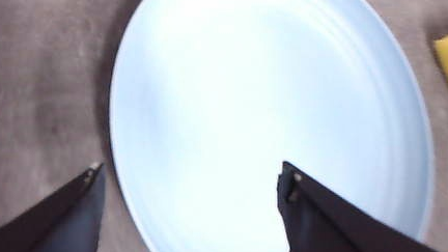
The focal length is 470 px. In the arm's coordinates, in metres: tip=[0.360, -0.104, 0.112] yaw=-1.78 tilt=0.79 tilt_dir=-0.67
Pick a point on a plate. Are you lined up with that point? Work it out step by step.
Plate: pixel (254, 61)
Going straight down, the gripper lands at: (102, 208)
Error right in the image ≈ 0.087 m
Error up in the image ≈ 0.087 m
Image right, in the arm's axes = (cos(yaw), sin(yaw)) = (cos(-1.78), sin(-1.78)) = (-0.208, -0.978)
Image up, in the arm's axes = (-sin(yaw), cos(yaw)) = (0.978, -0.208)
Move = error right × image right + error up × image up = 0.087 × (-0.208, -0.978) + 0.087 × (0.978, -0.208) = (0.067, -0.103) m
Target = tip + move = (0.360, -0.104) + (0.067, -0.103) = (0.427, -0.207) m
Distance to move = √(0.067² + (-0.103)²) = 0.123 m
Lined up (within 0.02 m)? 0.123 ≥ 0.02, so no
